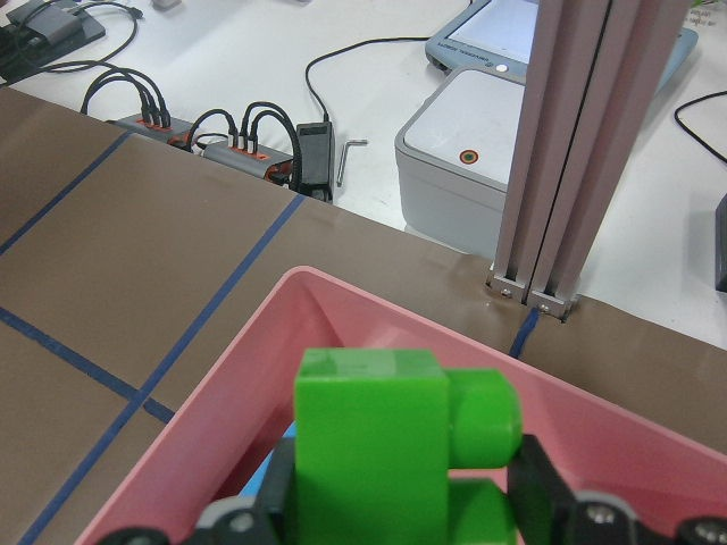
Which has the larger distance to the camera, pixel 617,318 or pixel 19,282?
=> Pixel 19,282.
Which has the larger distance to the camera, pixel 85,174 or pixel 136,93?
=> Pixel 136,93.
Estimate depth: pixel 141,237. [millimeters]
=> 518 mm.
